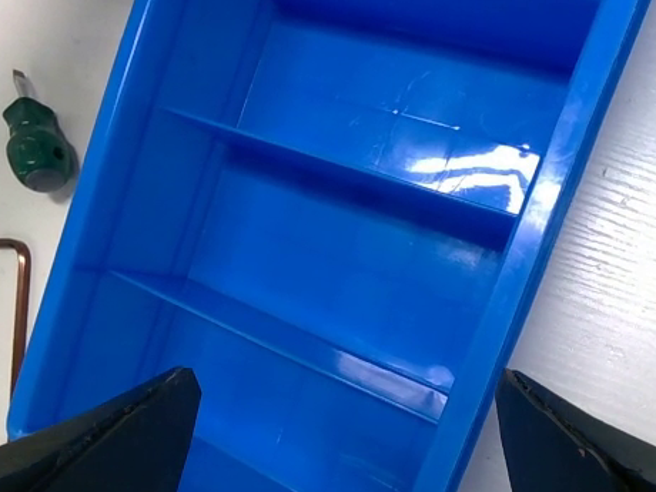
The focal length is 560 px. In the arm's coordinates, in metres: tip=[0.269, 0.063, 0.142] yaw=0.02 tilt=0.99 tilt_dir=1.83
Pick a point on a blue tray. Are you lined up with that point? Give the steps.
Blue tray: pixel (335, 161)
Spot straight below the gripper: (448, 369)
Error right in the image ≈ -0.034 m
Error up in the image ≈ 0.086 m
Image right, in the arm's axes = (cos(yaw), sin(yaw)) = (cos(0.02), sin(0.02)) = (1.000, 0.020)
Image up, in the arm's axes = (-sin(yaw), cos(yaw)) = (-0.020, 1.000)
Move = error right × image right + error up × image up = -0.034 × (1.000, 0.020) + 0.086 × (-0.020, 1.000) = (-0.036, 0.085) m
Goal = tip + move = (0.269, 0.063) + (-0.036, 0.085) = (0.233, 0.148) m
Distance to move = √((-0.036)² + 0.085²) = 0.092 m
Lined up (within 0.02 m)? 0.092 ≥ 0.02, so no
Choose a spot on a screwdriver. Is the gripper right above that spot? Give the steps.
Screwdriver: pixel (42, 154)
Spot straight below the gripper: (448, 369)
Error right in the image ≈ -0.246 m
Error up in the image ≈ 0.127 m
Image right, in the arm's axes = (cos(yaw), sin(yaw)) = (cos(0.02), sin(0.02)) = (1.000, 0.020)
Image up, in the arm's axes = (-sin(yaw), cos(yaw)) = (-0.020, 1.000)
Move = error right × image right + error up × image up = -0.246 × (1.000, 0.020) + 0.127 × (-0.020, 1.000) = (-0.249, 0.122) m
Goal = tip + move = (0.269, 0.063) + (-0.249, 0.122) = (0.020, 0.185) m
Distance to move = √((-0.249)² + 0.122²) = 0.277 m
Lined up (within 0.02 m)? 0.277 ≥ 0.02, so no
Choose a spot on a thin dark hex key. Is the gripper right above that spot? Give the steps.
Thin dark hex key: pixel (3, 243)
Spot straight below the gripper: (448, 369)
Error right in the image ≈ -0.308 m
Error up in the image ≈ 0.081 m
Image right, in the arm's axes = (cos(yaw), sin(yaw)) = (cos(0.02), sin(0.02)) = (1.000, 0.020)
Image up, in the arm's axes = (-sin(yaw), cos(yaw)) = (-0.020, 1.000)
Move = error right × image right + error up × image up = -0.308 × (1.000, 0.020) + 0.081 × (-0.020, 1.000) = (-0.310, 0.075) m
Goal = tip + move = (0.269, 0.063) + (-0.310, 0.075) = (-0.041, 0.138) m
Distance to move = √((-0.310)² + 0.075²) = 0.319 m
Lined up (within 0.02 m)? 0.319 ≥ 0.02, so no
